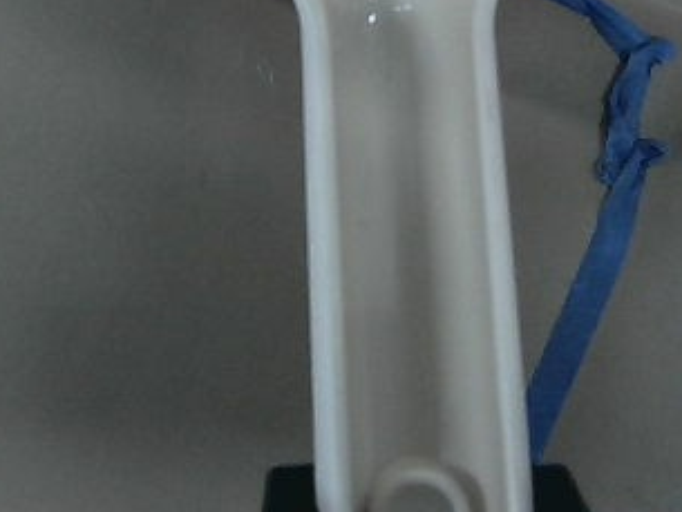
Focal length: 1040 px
(1) In this image, which is closer: the spot at pixel (188, 383) or the spot at pixel (437, 63)?
Solution: The spot at pixel (437, 63)
(2) In the actual world, the spot at pixel (81, 408) is how far from the spot at pixel (367, 30)?
Solution: 148 mm
(3) Please determine whether the spot at pixel (367, 30) is closer to the camera than the spot at pixel (660, 249).
Solution: Yep
(4) what is distance of the spot at pixel (81, 408) to the camera
Solution: 269 mm
(5) What's the range from the camera to the spot at pixel (401, 36)?
Solution: 160 mm
